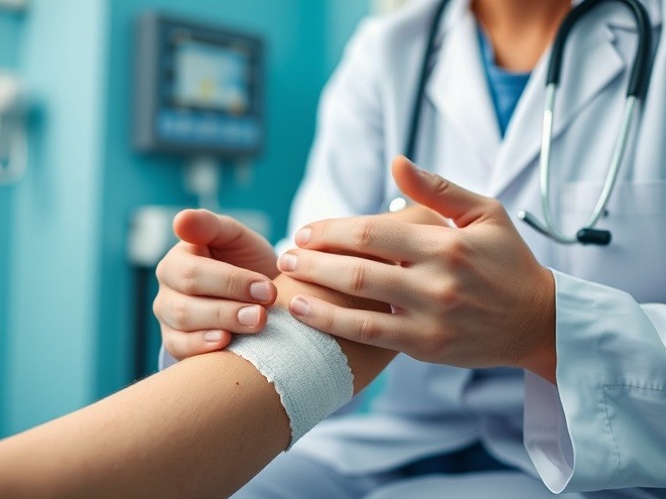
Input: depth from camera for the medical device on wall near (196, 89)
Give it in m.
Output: 2.2
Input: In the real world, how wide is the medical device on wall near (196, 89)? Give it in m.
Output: 0.3
